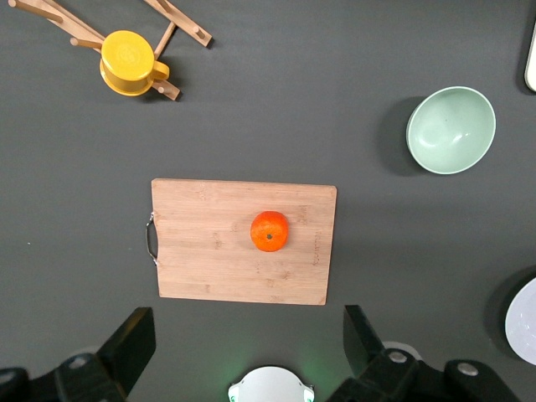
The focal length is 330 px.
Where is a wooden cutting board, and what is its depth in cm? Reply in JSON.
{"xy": [209, 260], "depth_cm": 61.9}
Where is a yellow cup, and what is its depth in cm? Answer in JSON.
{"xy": [131, 69], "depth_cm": 43.9}
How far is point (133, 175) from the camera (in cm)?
58.8
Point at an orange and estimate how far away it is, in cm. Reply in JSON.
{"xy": [269, 232], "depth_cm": 54.2}
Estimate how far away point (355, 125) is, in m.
0.56
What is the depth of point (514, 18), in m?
0.51
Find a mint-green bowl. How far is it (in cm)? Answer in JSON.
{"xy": [450, 127], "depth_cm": 54.5}
